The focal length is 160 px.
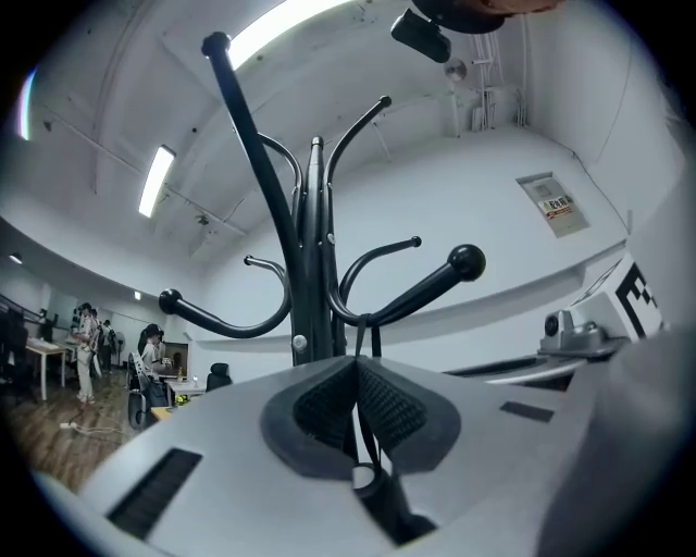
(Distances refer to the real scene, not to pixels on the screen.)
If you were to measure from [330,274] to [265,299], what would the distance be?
166.0cm

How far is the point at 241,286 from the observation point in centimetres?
185.1

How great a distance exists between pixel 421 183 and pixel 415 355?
51.08 inches

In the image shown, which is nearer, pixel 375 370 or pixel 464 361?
pixel 375 370

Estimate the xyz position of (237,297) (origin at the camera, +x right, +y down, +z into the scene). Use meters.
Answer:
(-1.426, 0.258, 1.825)

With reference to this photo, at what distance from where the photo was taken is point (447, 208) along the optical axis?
1.021 m

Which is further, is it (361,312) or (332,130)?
(332,130)

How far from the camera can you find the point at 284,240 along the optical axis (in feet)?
0.400

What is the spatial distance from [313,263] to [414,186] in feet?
4.568

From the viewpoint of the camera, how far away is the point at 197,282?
2.490 meters

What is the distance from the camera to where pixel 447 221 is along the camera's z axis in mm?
993

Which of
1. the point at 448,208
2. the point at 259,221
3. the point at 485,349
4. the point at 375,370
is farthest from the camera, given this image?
the point at 259,221

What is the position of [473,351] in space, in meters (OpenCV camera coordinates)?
(0.727, 0.445, 0.794)

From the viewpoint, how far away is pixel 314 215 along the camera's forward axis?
176 mm

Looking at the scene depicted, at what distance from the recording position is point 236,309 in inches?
69.39

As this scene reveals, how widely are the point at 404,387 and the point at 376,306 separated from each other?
991mm

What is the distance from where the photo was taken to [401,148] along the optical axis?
1419mm

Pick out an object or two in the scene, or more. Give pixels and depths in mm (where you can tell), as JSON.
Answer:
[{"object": "knob-ended hook", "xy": [418, 287], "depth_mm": 93}, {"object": "thin strap", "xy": [360, 336]}]
